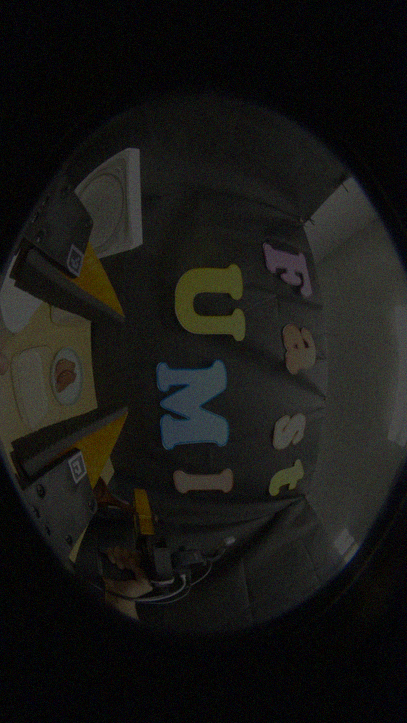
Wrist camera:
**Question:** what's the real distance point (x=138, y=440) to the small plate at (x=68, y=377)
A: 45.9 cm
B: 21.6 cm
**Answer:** A

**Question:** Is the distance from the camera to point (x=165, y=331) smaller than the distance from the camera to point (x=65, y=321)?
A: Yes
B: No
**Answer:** B

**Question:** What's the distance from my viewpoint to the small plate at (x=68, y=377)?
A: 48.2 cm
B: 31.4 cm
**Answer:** A

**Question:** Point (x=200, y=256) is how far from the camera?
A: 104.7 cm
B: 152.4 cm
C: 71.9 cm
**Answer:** C

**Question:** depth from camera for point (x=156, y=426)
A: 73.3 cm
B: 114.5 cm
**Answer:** A

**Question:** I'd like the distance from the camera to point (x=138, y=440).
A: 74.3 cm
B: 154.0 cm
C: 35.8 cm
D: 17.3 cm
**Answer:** A

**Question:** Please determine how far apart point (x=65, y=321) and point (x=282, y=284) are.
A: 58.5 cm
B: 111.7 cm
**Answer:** B

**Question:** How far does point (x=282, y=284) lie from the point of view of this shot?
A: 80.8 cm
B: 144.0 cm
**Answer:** A

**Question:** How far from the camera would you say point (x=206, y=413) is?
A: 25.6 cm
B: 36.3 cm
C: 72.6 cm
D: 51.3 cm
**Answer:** C

